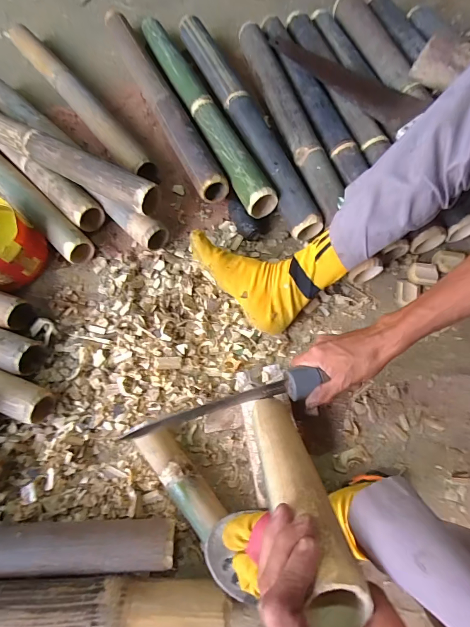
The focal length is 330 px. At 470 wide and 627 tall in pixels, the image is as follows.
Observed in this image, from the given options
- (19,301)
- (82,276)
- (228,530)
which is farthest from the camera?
(82,276)

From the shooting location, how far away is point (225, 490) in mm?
474

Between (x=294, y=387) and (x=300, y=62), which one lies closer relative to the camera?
(x=294, y=387)

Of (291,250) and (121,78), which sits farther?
(121,78)

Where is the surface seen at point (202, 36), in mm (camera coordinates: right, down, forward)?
(-75, -646, 763)

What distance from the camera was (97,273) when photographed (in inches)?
24.06

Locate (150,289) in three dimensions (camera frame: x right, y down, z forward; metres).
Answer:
(-0.152, -0.043, 0.592)

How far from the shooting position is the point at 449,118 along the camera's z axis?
37.0cm

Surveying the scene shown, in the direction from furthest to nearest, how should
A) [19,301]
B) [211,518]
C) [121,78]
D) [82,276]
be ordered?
[121,78]
[82,276]
[19,301]
[211,518]

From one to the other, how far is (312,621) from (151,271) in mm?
520

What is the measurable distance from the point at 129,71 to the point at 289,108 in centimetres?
41.8

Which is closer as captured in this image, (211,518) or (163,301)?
(211,518)

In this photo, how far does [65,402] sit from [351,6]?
101.1 centimetres

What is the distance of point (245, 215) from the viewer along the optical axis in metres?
0.596

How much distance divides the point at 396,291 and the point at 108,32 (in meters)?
0.963

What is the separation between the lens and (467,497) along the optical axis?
449 mm

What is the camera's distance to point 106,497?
1.520 feet

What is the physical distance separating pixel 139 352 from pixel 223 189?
0.333 m

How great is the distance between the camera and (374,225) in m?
0.443

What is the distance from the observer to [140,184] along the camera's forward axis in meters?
0.535

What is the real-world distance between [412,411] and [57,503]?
0.528 meters

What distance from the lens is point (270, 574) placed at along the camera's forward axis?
7.84 inches

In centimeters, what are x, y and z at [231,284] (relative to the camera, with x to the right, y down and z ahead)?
(-0.5, -4.7, 52.0)
